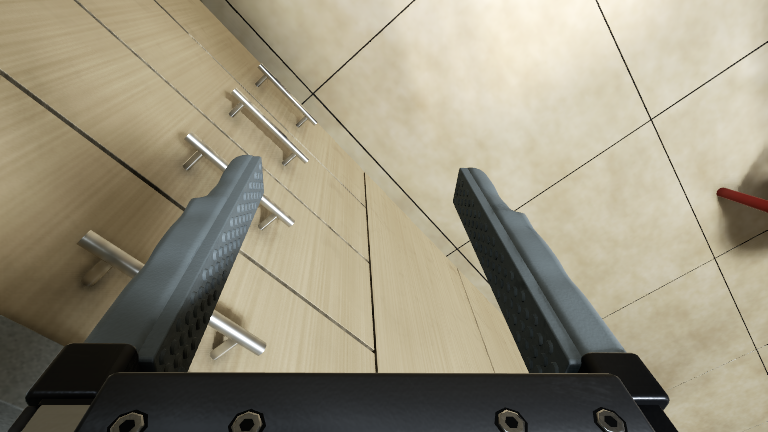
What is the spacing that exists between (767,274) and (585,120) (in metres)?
0.948

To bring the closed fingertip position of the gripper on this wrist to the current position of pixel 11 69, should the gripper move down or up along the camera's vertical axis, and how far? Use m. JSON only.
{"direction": "up", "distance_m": 0.099}

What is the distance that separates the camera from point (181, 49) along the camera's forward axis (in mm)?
561

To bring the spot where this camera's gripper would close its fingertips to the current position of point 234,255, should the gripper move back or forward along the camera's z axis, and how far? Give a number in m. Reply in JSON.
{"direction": "back", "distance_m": 0.045}

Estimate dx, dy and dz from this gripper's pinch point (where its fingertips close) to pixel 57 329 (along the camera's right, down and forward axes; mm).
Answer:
(-178, 80, 60)

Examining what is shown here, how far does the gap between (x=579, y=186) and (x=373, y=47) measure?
2.203ft

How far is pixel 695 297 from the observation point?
1356 millimetres

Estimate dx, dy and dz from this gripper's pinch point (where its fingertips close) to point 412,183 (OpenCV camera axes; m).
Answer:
(0.085, -0.071, 0.885)

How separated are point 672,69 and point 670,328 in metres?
0.966

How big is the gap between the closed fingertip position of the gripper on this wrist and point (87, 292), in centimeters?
21.0

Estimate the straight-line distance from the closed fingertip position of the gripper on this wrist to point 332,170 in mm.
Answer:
612

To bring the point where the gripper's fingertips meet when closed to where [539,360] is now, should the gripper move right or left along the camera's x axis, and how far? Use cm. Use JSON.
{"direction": "right", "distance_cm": 4.6}

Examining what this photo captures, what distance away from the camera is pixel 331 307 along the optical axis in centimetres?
47.3

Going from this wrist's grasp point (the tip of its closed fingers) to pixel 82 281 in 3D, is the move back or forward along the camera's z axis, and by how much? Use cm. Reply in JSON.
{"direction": "forward", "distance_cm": 8.6}

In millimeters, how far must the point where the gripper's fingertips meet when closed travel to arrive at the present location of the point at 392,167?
865

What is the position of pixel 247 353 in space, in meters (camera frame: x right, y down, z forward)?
(-0.113, 0.114, 0.328)

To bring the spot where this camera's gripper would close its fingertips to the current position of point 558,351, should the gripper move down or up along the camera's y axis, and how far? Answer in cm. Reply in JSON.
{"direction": "down", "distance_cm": 4.5}

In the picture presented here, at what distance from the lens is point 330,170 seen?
2.489ft

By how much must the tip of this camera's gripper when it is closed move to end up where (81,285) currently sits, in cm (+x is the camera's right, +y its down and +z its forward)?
(-18.4, 6.0, 8.5)

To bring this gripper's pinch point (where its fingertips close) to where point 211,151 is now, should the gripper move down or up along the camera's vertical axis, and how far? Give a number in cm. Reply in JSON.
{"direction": "up", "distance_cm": 5.0}
